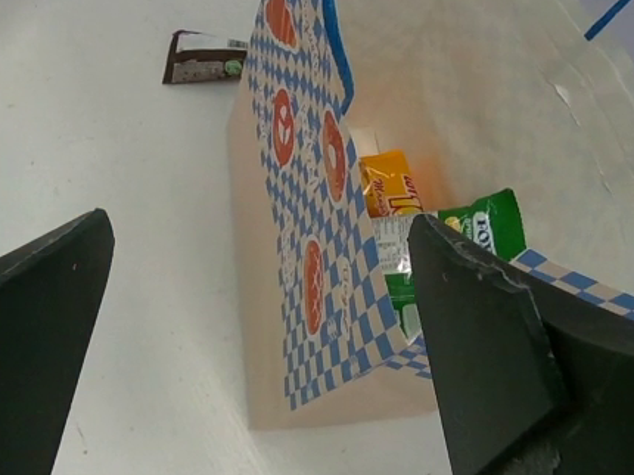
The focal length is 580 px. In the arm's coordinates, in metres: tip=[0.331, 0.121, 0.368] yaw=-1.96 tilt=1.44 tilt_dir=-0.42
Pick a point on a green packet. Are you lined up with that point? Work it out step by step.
Green packet: at (493, 222)
Spot straight below the gripper: (193, 416)
Gap right in the picture ≈ 0.205 m
Gap up in the picture ≈ 0.123 m
Picture right, in the arm's axes = (cos(yaw), sin(yaw)) = (cos(-1.96), sin(-1.96)) = (-0.379, -0.925)
Picture up, in the arm's axes = (-sin(yaw), cos(yaw)) = (0.925, -0.379)
Move = gap right * picture right + gap up * picture up = 0.205 * (-0.379, -0.925) + 0.123 * (0.925, -0.379) = (0.036, -0.236) m
Target = tip + move = (0.331, 0.121) + (0.036, -0.236) = (0.367, -0.115) m
Length of the move = sqrt(0.036^2 + (-0.236)^2) = 0.239 m
Lined up (within 0.02 m)? 0.239 >= 0.02, so no
